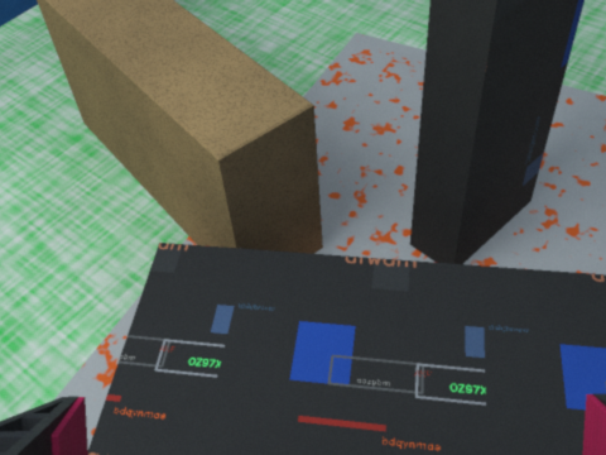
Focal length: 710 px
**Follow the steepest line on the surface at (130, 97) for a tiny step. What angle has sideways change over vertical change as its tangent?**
0°

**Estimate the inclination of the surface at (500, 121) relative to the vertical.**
0°

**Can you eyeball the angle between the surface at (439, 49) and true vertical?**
0°

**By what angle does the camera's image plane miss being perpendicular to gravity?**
41°

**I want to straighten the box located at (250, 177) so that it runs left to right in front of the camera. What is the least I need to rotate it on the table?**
51°

